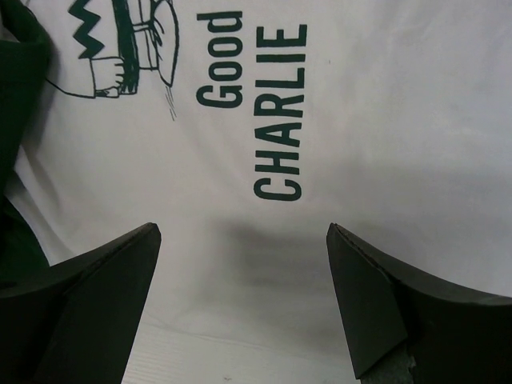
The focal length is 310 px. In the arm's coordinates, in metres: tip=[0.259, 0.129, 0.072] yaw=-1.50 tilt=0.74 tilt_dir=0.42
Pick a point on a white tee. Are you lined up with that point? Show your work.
White tee: pixel (241, 124)
Going straight down, the gripper lands at: (273, 205)
Gap right in the image ≈ -0.020 m
Gap up in the image ≈ 0.052 m
Image right, in the arm's axes = (cos(yaw), sin(yaw)) = (cos(-1.50), sin(-1.50)) = (0.071, -0.997)
Image up, in the arm's axes = (-sin(yaw), cos(yaw)) = (0.997, 0.071)
Move = gap right · image right + gap up · image up = -0.020 · (0.071, -0.997) + 0.052 · (0.997, 0.071) = (0.050, 0.024) m
Target = tip + move = (0.259, 0.129) + (0.050, 0.024) = (0.309, 0.153) m
Distance to move = √(0.050² + 0.024²) = 0.055 m
Lined up (within 0.02 m)? 0.055 ≥ 0.02, so no
